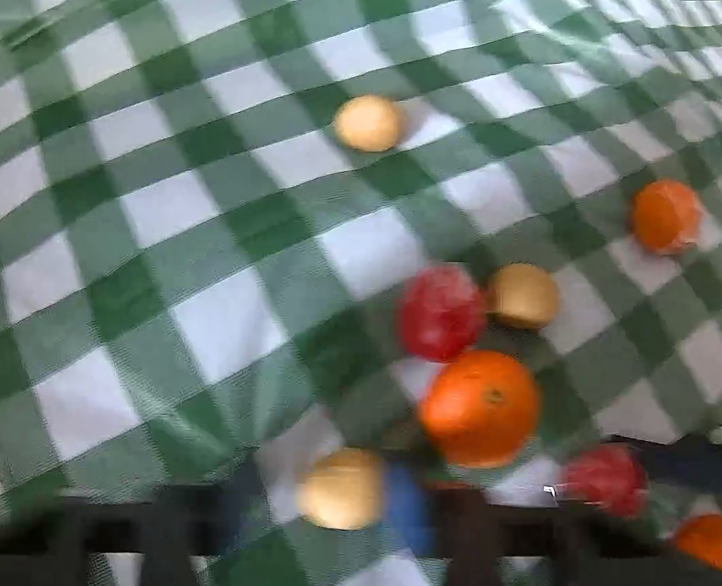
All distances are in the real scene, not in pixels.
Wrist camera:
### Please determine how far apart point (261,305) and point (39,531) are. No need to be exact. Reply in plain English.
Close to 113 mm.

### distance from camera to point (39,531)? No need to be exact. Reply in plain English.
About 69 mm.

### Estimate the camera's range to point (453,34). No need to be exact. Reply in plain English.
About 259 mm from the camera.

